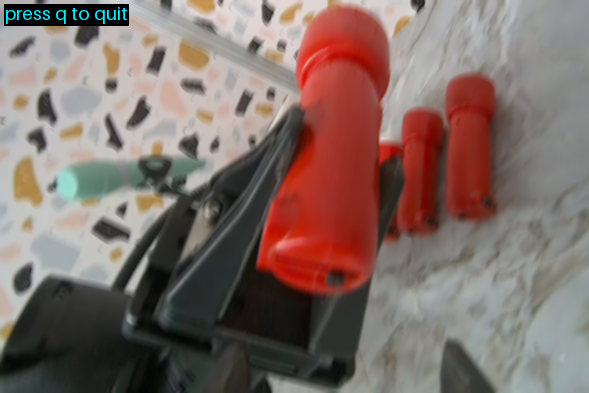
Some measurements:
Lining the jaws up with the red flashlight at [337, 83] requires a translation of 0.3cm to the left and 4.0cm up.
